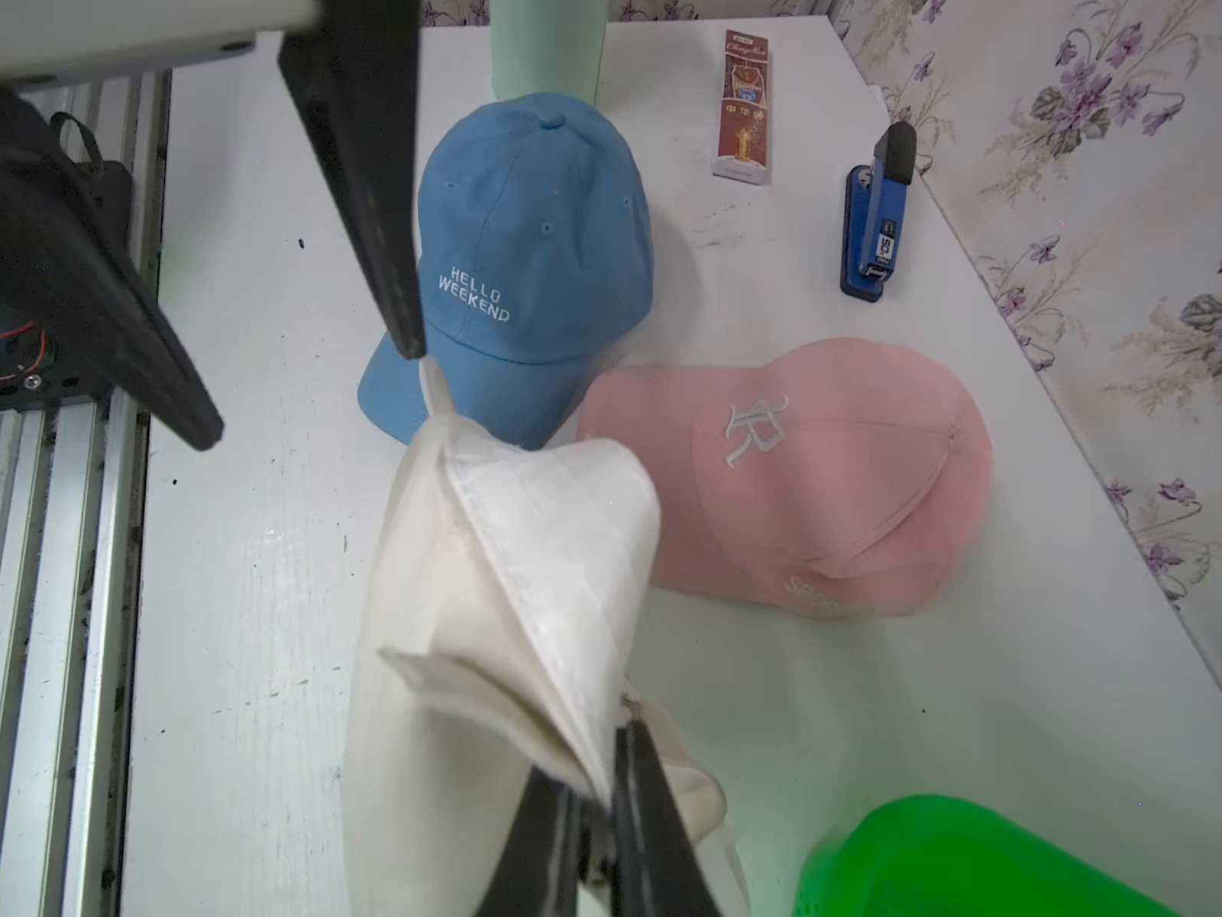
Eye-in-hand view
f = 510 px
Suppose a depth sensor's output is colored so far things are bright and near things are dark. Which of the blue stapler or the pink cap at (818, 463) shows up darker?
the pink cap

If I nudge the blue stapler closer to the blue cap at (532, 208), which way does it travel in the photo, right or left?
left

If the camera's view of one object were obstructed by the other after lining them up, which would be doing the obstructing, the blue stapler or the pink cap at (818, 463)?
the pink cap

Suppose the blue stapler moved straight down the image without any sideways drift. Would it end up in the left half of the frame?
no

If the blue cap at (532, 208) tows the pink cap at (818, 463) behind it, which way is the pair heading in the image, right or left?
left

